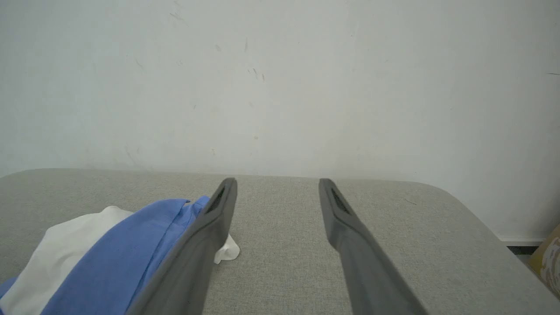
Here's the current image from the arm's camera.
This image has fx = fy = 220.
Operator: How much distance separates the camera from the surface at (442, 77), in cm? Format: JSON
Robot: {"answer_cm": 47.1}
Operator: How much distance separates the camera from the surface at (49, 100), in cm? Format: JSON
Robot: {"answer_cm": 57.5}
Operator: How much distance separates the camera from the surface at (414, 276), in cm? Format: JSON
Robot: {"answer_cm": 26.0}
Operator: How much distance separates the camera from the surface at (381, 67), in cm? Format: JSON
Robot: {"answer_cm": 47.0}
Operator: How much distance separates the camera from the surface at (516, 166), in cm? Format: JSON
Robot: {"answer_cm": 56.0}
